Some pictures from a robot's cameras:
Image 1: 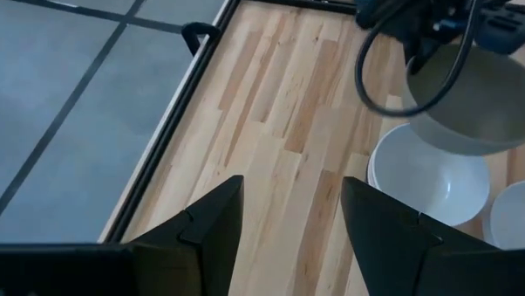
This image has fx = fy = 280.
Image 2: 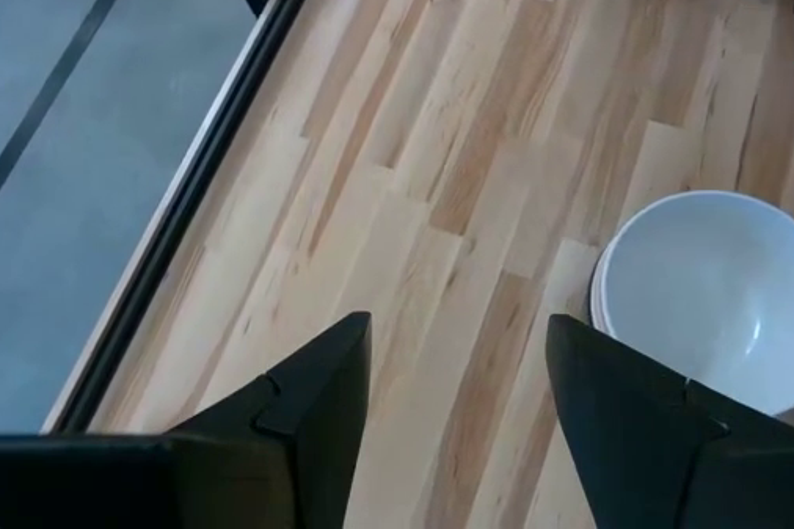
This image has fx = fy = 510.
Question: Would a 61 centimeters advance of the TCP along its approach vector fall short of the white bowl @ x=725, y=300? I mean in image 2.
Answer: No.

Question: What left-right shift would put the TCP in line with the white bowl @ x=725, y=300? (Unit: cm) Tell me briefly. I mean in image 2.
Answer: 22.5 centimeters right, more or less.

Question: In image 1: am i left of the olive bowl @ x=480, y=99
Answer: Yes.

